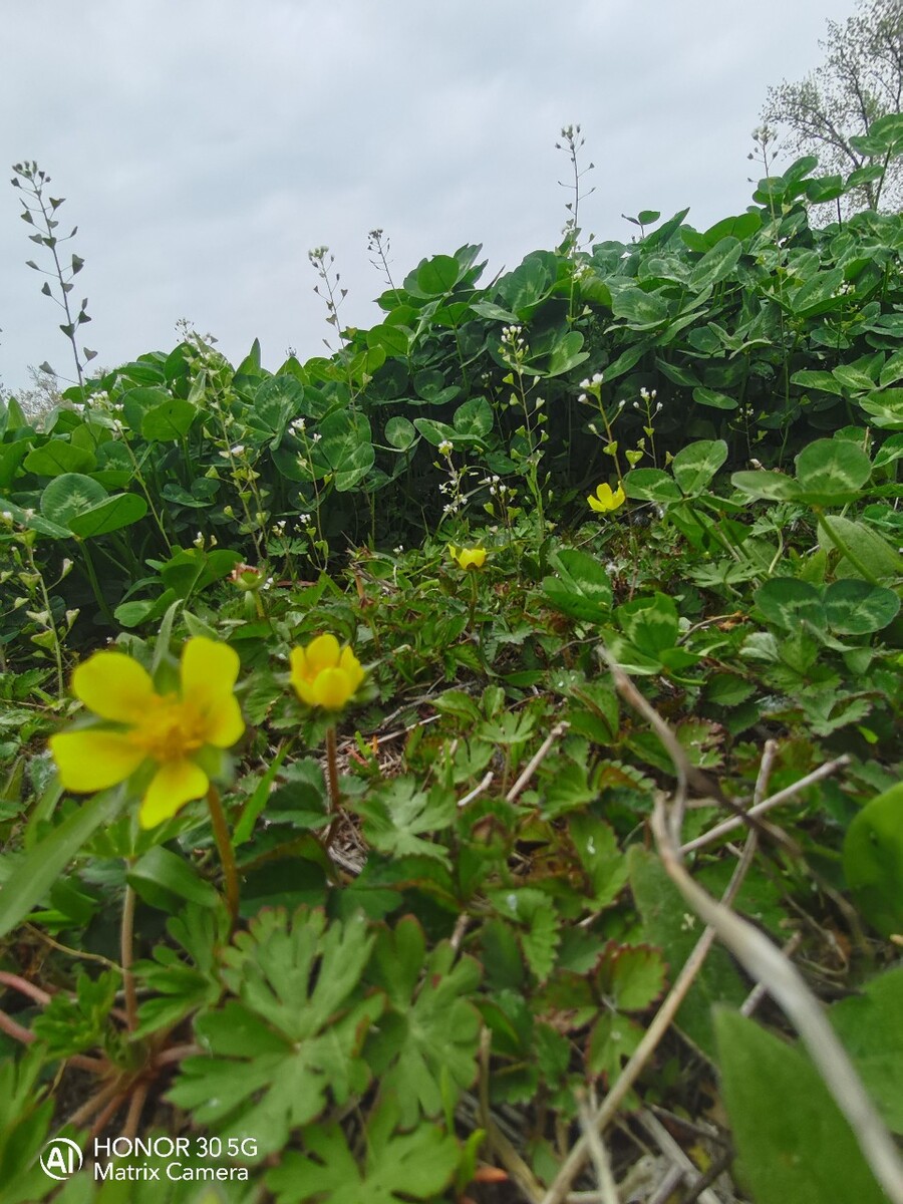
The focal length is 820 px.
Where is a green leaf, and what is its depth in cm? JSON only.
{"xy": [283, 1027], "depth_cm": 8.8}
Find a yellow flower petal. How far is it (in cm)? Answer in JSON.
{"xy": [212, 688], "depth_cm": 9.5}
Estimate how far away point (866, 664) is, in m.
0.133
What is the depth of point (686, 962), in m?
0.094
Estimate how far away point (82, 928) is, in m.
0.114
